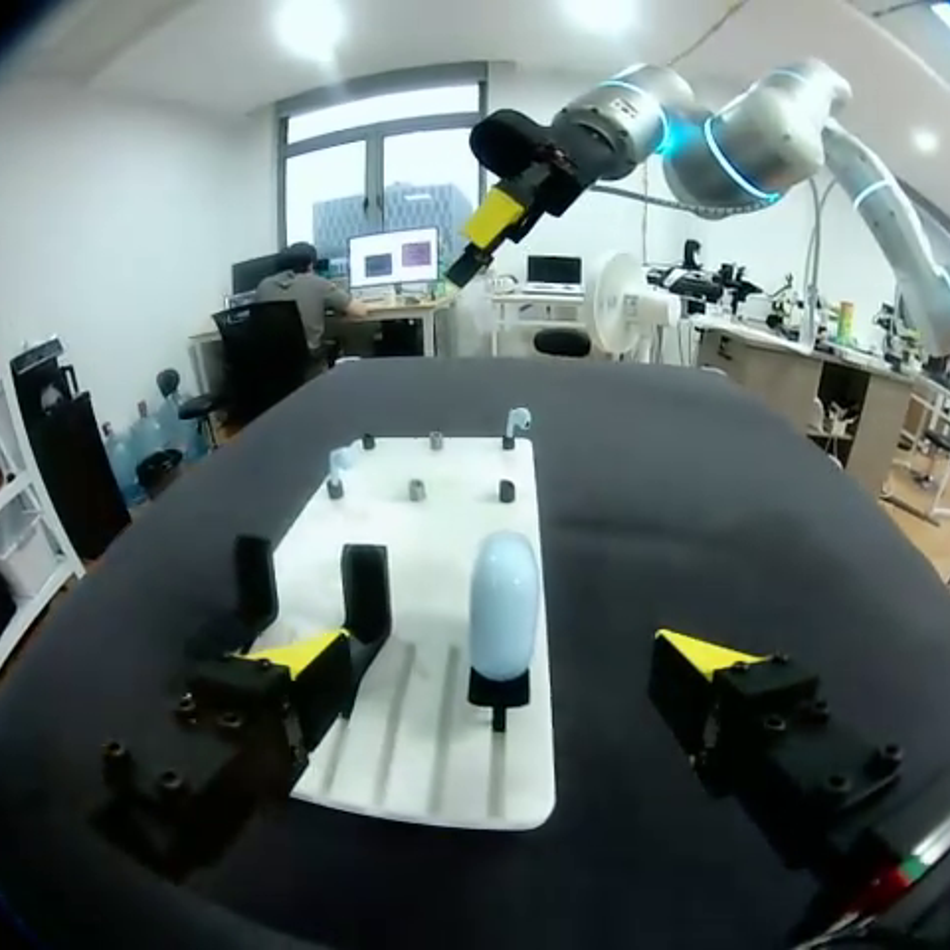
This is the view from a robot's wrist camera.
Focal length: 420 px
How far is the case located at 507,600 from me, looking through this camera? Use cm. about 12.6 centimeters
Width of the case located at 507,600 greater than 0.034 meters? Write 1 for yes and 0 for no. 0
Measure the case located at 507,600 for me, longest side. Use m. about 0.050 meters
